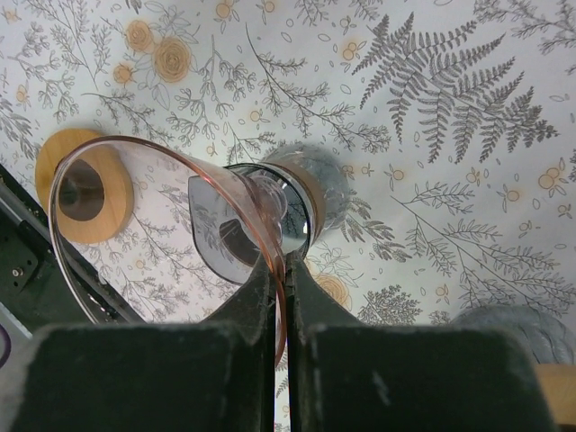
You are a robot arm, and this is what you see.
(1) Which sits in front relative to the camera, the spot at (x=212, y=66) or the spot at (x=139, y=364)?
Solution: spot at (x=139, y=364)
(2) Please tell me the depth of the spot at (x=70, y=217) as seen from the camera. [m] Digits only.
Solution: 0.373
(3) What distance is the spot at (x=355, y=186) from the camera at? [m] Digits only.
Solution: 0.304
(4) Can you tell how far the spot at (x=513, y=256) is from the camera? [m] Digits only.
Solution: 0.282
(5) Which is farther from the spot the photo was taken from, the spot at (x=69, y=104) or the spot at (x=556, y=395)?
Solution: spot at (x=69, y=104)
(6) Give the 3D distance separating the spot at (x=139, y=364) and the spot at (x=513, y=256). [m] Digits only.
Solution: 0.319
